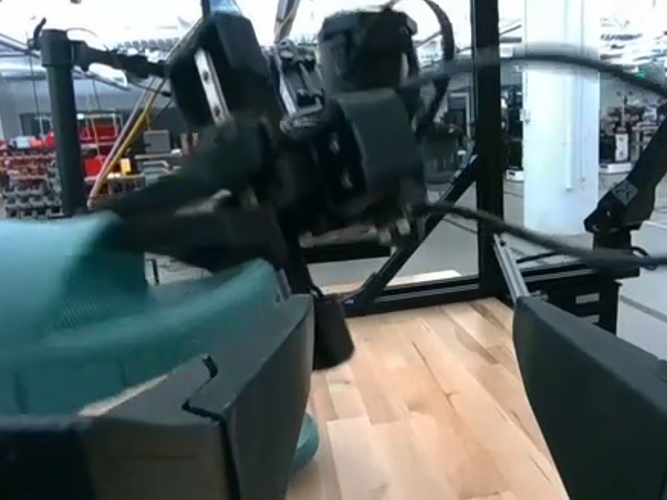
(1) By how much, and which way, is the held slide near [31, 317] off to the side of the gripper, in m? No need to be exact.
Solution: 0.11 m left
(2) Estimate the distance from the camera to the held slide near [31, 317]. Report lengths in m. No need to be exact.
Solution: 0.14 m
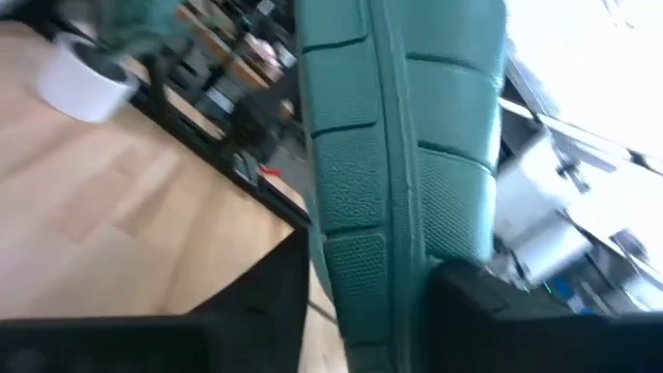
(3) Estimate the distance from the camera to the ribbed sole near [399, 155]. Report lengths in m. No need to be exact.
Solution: 0.08 m
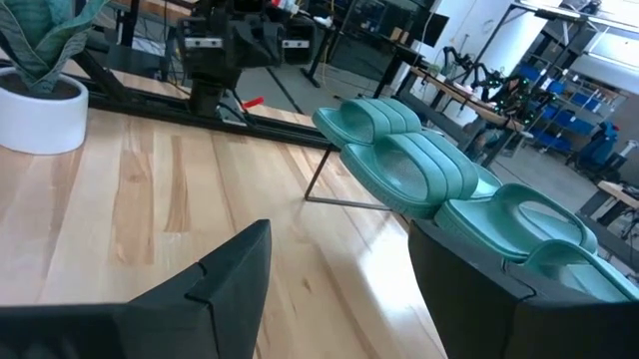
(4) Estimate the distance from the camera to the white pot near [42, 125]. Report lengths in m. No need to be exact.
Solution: 0.39 m
